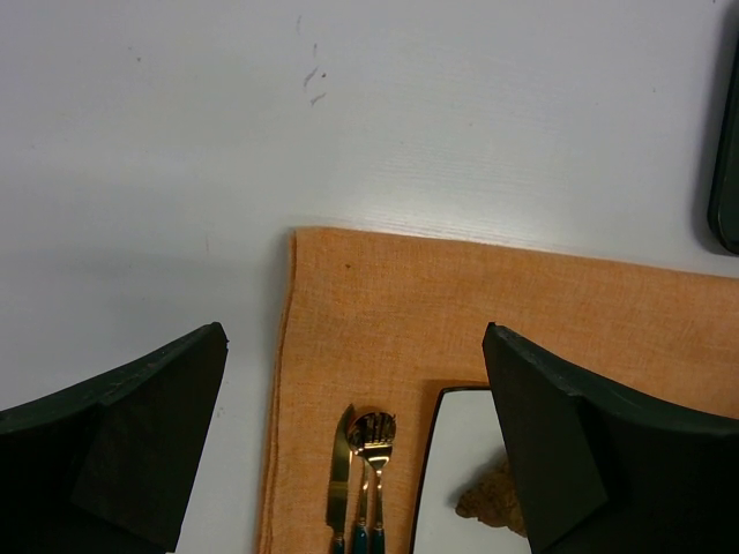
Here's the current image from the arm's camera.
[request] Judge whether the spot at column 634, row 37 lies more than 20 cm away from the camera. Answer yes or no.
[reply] yes
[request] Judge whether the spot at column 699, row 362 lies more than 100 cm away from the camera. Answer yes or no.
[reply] no
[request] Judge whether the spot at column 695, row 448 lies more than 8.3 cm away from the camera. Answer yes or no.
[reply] no
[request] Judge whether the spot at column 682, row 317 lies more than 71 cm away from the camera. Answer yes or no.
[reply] no
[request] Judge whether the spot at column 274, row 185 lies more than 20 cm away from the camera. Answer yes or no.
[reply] yes
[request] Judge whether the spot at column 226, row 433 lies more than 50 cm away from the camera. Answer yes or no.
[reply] no
